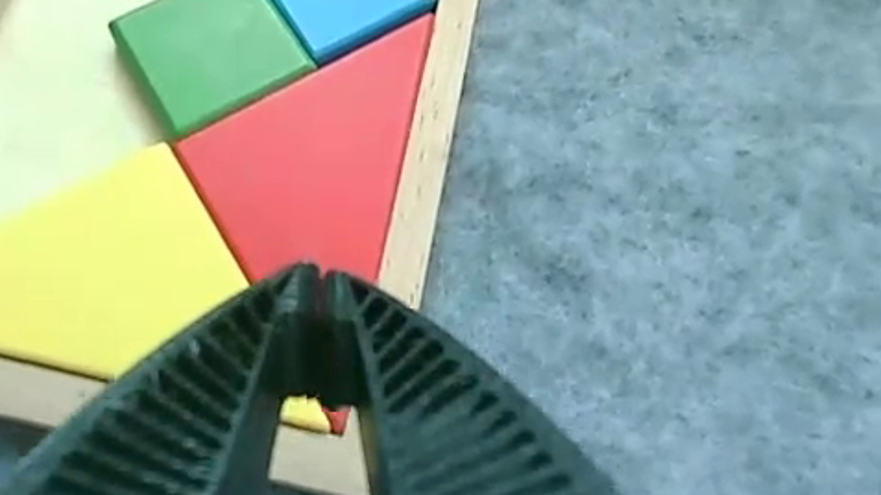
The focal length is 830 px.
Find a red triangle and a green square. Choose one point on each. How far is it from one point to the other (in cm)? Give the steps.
Red triangle: at (296, 176), depth ~ 17.5 cm
Green square: at (205, 48), depth ~ 18.7 cm
Gap in the image plane ~ 3.5 cm
Depth gap = 18.7 - 17.5 = 1.2 cm
Straight-line distance = sqrt(gap in the image plane**2 + depth gap**2) = sqrt(3.5**2 + 1.2**2) = 3.7 cm
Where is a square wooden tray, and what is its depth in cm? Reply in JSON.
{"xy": [12, 104], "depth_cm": 18.6}
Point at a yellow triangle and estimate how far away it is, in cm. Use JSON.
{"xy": [85, 279], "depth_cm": 16.2}
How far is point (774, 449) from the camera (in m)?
0.163
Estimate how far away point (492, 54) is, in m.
0.202
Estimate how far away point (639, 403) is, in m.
0.166
